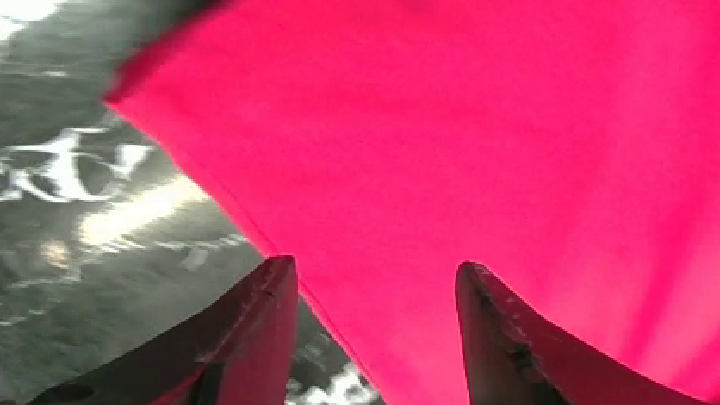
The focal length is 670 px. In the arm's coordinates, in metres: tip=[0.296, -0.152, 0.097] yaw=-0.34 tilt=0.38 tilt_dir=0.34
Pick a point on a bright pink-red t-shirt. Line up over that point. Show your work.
Bright pink-red t-shirt: pixel (615, 68)
Going straight down, the gripper lands at: (300, 109)
Gap right in the picture: about 0.114 m
Gap up in the picture: about 0.001 m
Picture right, in the arm's axes = (cos(yaw), sin(yaw)) = (cos(-0.34), sin(-0.34)) = (0.943, -0.333)
Picture up, in the arm's axes = (-sin(yaw), cos(yaw)) = (0.333, 0.943)
Move = gap right * picture right + gap up * picture up = 0.114 * (0.943, -0.333) + 0.001 * (0.333, 0.943) = (0.108, -0.037) m
Target = tip + move = (0.296, -0.152) + (0.108, -0.037) = (0.404, -0.189) m
Distance to move = sqrt(0.108^2 + (-0.037)^2) = 0.114 m
Lined up already (within 0.02 m)? 0.114 >= 0.02, so no
